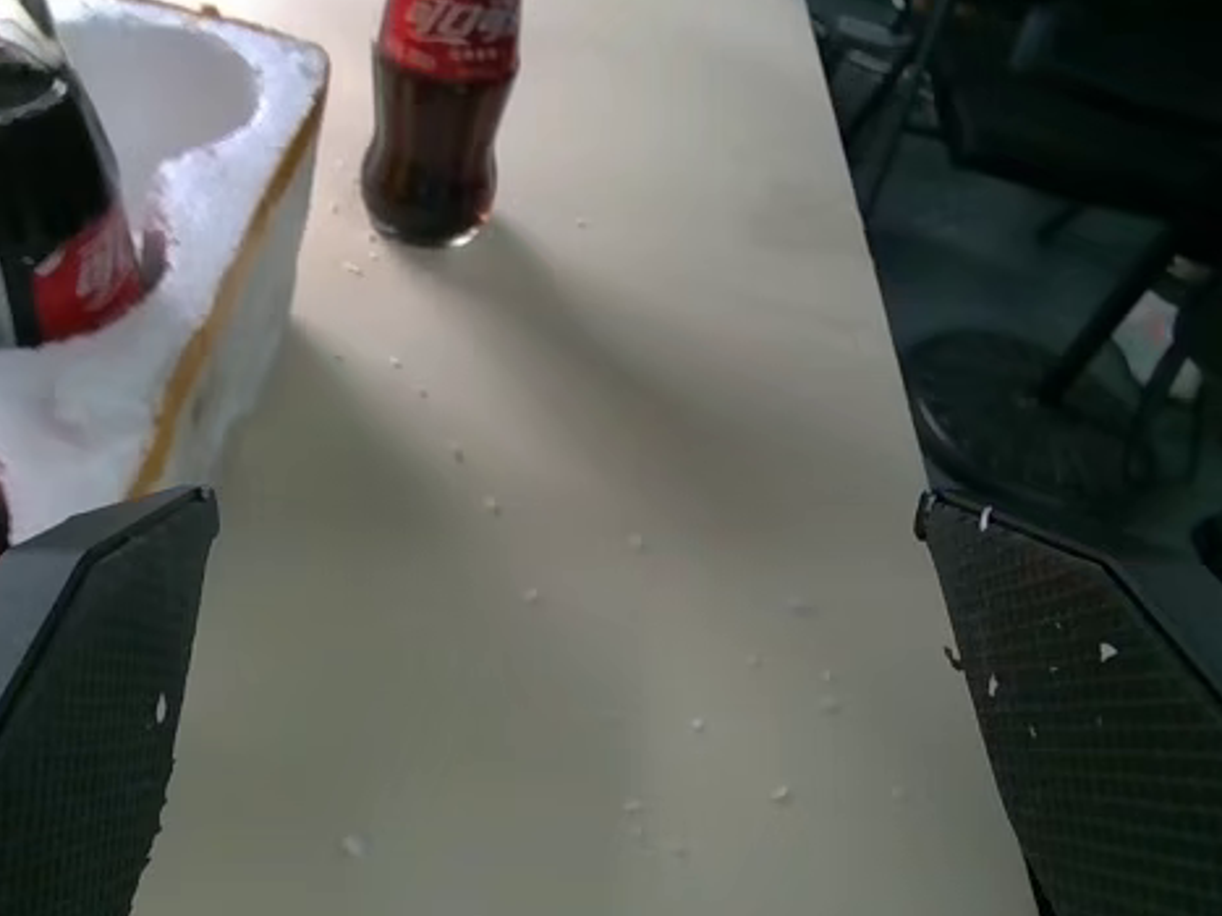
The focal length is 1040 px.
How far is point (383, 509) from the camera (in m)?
0.322
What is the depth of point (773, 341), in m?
0.418
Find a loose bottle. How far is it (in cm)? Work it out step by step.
Position in the image: (435, 61)
Opposite edges: (379, 20), (520, 34)
Size in the image = √((520 − 379)² + (34 − 20)²) = 142 px
Actual size ≈ 5.1 cm
Depth = focal length × actual size / size in the image = 1040 × 5.1 / 142 = 37.4 cm
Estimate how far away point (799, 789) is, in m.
0.280
